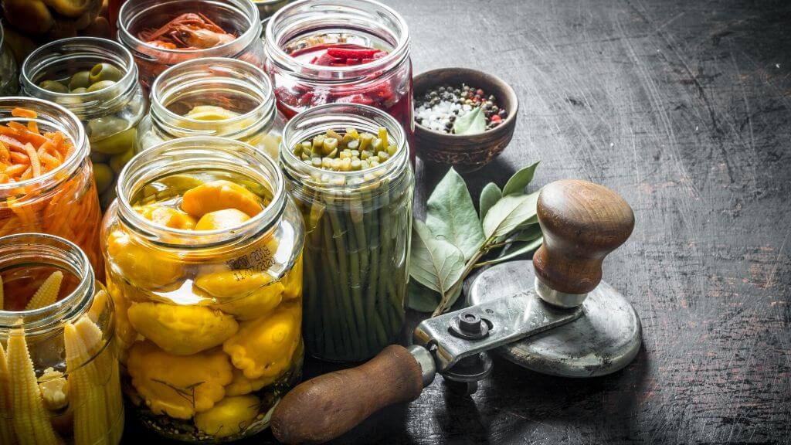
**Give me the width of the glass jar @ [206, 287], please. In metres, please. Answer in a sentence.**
My estimate is 0.089 m.

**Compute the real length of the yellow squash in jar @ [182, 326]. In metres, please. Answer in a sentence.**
It's about 0.049 m long.

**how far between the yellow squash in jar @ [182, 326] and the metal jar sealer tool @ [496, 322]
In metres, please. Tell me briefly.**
Best guess: 0.169 m.

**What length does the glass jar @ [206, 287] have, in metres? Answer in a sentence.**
I'd say 0.143 m.

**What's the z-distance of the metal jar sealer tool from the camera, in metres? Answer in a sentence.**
I'd estimate 0.662 m.

